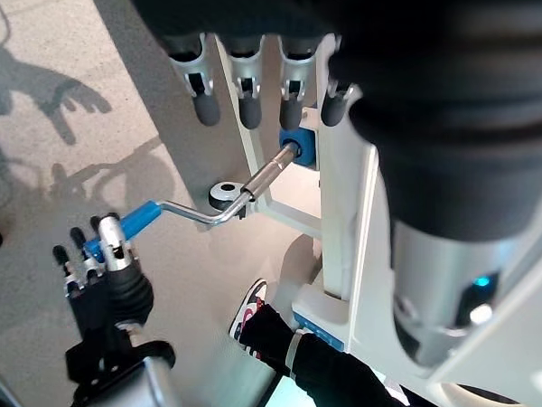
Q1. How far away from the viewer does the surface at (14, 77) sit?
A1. 16.5 inches from the camera.

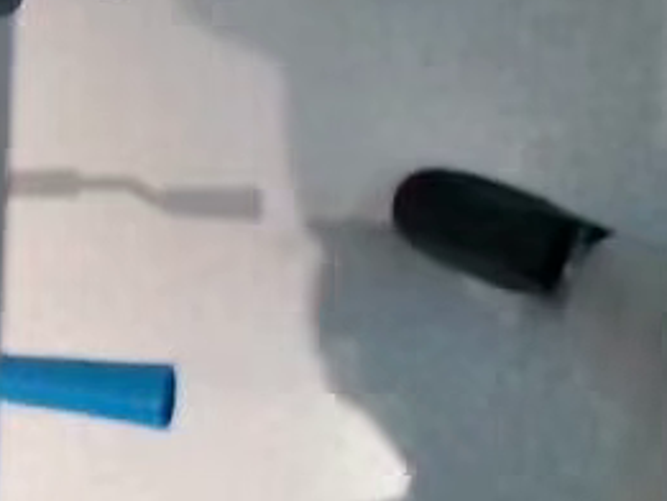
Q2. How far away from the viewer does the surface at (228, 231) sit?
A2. 25.8 inches from the camera.

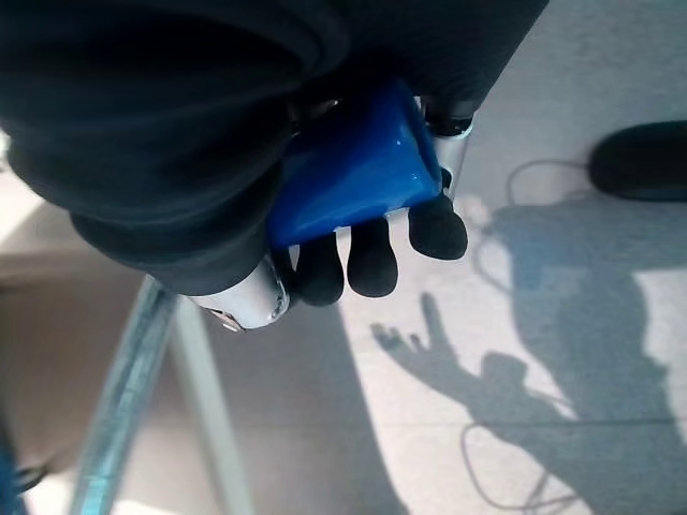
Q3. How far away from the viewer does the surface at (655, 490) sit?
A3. 13.8 inches from the camera.

